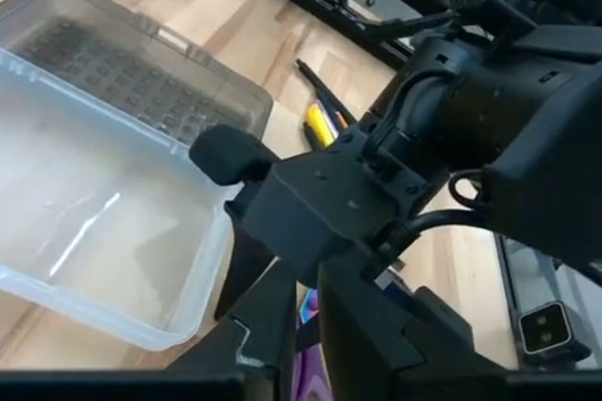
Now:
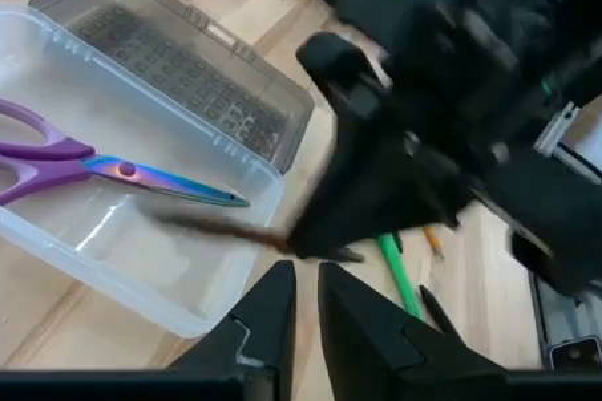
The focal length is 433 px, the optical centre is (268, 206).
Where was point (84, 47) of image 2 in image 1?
[29, 67]
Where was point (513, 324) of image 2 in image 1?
[486, 303]
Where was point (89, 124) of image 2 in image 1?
[39, 144]
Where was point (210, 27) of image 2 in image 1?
[161, 32]
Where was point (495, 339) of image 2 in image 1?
[467, 319]
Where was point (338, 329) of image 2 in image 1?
on the gripper
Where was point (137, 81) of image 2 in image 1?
[87, 96]
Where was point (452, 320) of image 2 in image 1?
hidden
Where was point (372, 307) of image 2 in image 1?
on the gripper
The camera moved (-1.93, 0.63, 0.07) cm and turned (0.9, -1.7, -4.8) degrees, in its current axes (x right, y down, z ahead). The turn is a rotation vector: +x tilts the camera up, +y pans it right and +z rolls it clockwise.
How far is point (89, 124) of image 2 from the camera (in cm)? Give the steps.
Match in image 1: (39, 144)
Lens distortion: small
Corrected for the turn = (39, 144) rotated by (-0.9, 1.7, 4.8) degrees = (61, 134)
Disparity in x = 61 - 89 = -28 px
Pixels from centre = 61 - 268 = -207 px
Depth = (focal length * move right - pixels from centre * move ahead) / disparity = (433 * (-1.93) - (-207) * 0.07) / (-28) = (-835.69 - (-14.49)) / (-28) = -821.2 / (-28) = 29.3 cm
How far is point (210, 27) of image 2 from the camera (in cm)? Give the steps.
Match in image 1: (161, 32)
Lens distortion: small
Corrected for the turn = (161, 32) rotated by (-0.9, 1.7, 4.8) degrees = (190, 33)
Disparity in x = 190 - 210 = -20 px
Pixels from centre = 190 - 268 = -78 px
Depth = (focal length * move right - pixels from centre * move ahead) / disparity = (433 * (-1.93) - (-78) * 0.07) / (-20) = (-835.69 - (-5.46)) / (-20) = -830.23 / (-20) = 41.5 cm
